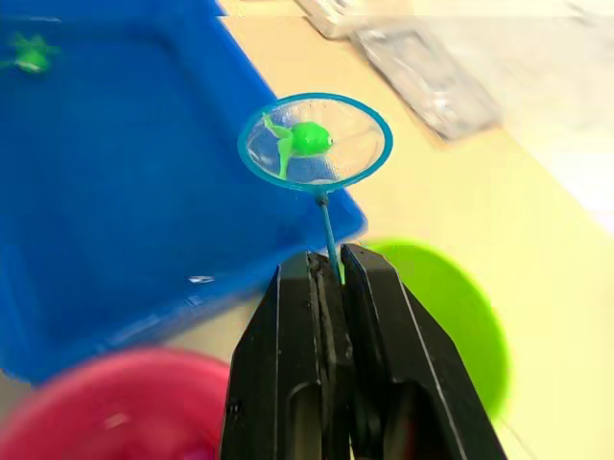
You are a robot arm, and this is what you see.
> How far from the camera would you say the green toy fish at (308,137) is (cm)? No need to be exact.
Depth: 18cm.
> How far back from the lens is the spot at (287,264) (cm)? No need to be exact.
The spot at (287,264) sits about 8cm away.
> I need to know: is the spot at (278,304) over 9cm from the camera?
no
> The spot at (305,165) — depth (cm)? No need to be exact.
I'd say 18cm.
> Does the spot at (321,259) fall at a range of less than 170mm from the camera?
yes
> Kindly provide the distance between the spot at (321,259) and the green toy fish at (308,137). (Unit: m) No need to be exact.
It comes to 0.11m.
